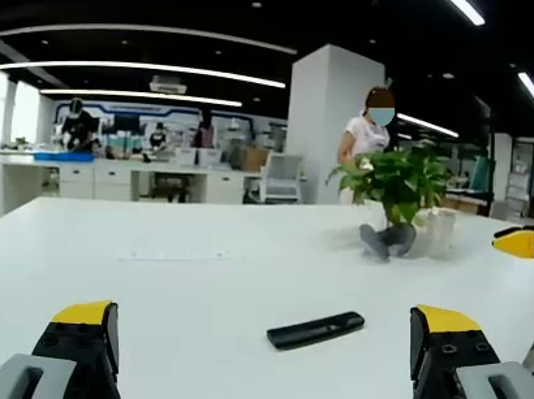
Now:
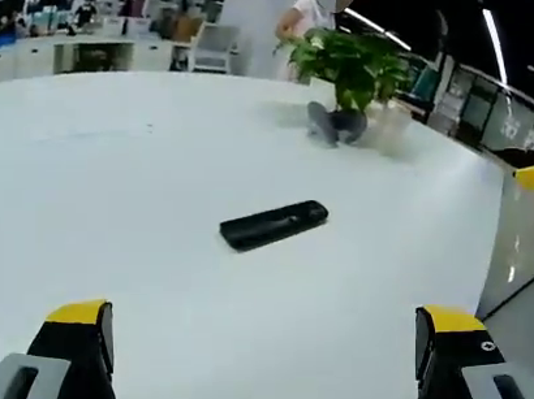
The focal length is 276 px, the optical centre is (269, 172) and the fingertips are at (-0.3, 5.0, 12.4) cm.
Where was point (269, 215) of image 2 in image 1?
[311, 324]
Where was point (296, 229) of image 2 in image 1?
[334, 334]
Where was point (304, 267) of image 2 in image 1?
[335, 364]
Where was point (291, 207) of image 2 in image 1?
[331, 317]
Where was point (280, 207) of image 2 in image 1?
[322, 318]
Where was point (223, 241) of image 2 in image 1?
[268, 343]
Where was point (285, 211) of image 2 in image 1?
[326, 320]
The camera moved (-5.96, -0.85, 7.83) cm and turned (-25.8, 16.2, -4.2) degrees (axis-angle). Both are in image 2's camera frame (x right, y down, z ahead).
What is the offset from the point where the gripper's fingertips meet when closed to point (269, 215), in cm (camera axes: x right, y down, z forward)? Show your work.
In image 1: (311, 324)
Lens distortion: too large to triangulate
Depth by eye ≈ 32.7 cm
Right of the camera = (x − centre x) × depth ÷ focal length = (269 − 269) × 32.7 ÷ 276 = 0.0 cm
Down from the camera = (y − centre y) × depth ÷ focal length = (215 − 172) × 32.7 ÷ 276 = 5.1 cm
From the fingertips = (right, down, depth) − fingertips = (0.0, 5.1, 32.7) − (-0.3, 5.0, 12.4) = (0.3, 0.1, 20.3) cm
Between the fingers? no
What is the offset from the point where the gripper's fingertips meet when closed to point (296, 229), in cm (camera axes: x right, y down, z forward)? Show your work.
In image 1: (334, 334)
Lens distortion: too large to triangulate
Depth by eye ≈ 32.7 cm
Right of the camera ≈ 3.3 cm
Down from the camera ≈ 6.9 cm
From the fingertips = (right, down, depth) − fingertips = (3.3, 6.9, 32.7) − (-0.3, 5.0, 12.4) = (3.6, 1.9, 20.3) cm
Between the fingers? no
